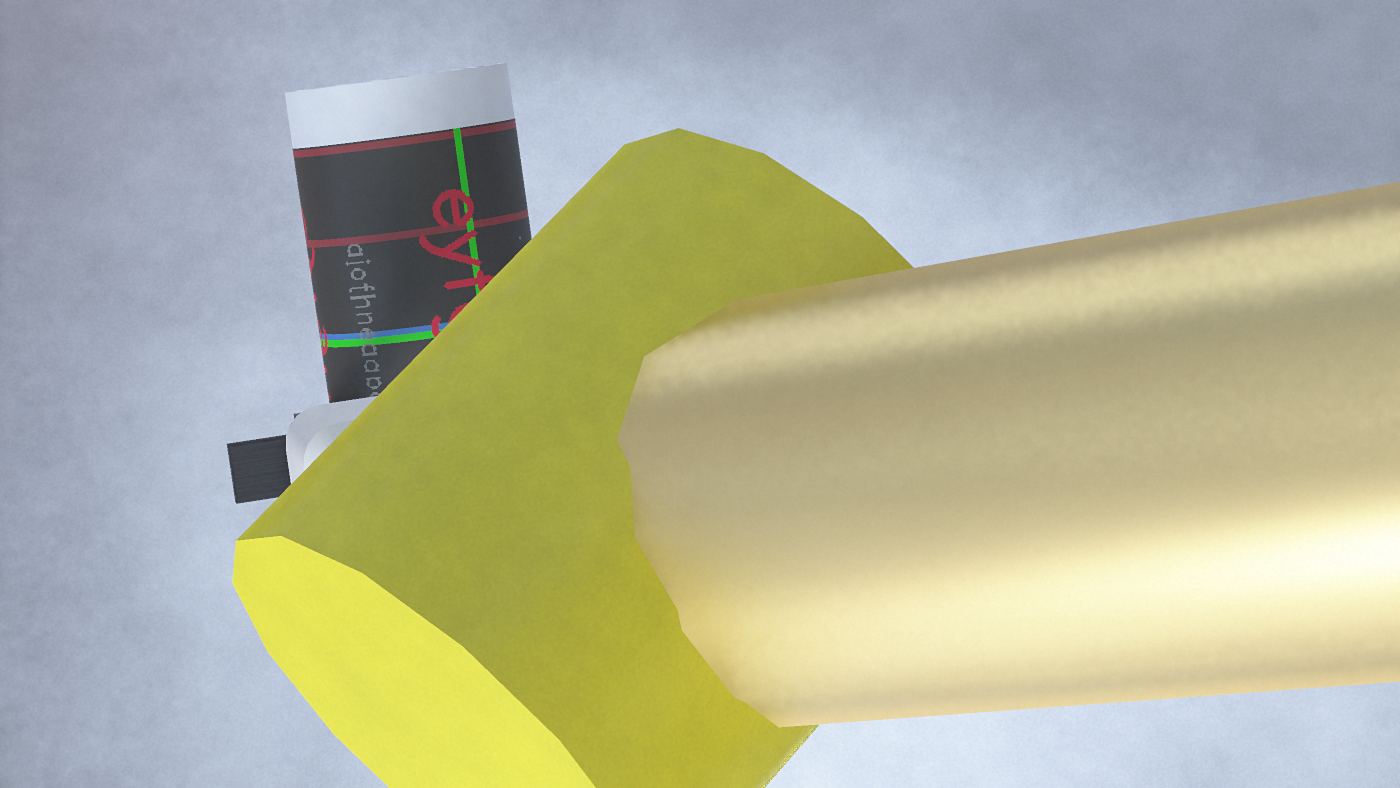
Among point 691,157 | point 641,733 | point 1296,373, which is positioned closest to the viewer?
point 1296,373

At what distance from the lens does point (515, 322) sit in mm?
670

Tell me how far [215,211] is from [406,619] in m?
0.670

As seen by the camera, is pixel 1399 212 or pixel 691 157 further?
pixel 691 157

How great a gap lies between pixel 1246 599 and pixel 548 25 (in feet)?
2.584

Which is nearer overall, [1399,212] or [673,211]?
[1399,212]

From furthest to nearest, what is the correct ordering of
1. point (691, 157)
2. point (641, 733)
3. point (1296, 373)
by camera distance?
point (691, 157), point (641, 733), point (1296, 373)

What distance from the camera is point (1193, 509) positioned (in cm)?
56.6

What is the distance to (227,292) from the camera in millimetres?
1270

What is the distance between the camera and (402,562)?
0.636 meters

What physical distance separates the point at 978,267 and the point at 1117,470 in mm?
61

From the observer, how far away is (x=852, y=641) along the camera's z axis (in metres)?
0.622

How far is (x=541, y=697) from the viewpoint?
629 mm

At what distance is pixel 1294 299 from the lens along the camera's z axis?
22.01 inches

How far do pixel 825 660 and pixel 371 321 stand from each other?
351mm

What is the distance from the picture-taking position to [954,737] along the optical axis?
46.09 inches

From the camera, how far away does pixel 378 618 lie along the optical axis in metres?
0.648

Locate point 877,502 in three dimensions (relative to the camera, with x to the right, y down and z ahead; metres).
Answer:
(0.030, 0.018, 0.606)

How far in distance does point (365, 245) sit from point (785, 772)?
0.290 metres

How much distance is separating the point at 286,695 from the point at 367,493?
548 millimetres

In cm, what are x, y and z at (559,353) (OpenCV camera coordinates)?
(-2.5, -0.7, 65.9)

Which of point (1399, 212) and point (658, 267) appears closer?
point (1399, 212)

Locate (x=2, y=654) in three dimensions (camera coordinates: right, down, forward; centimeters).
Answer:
(-23.0, 8.6, 119.9)
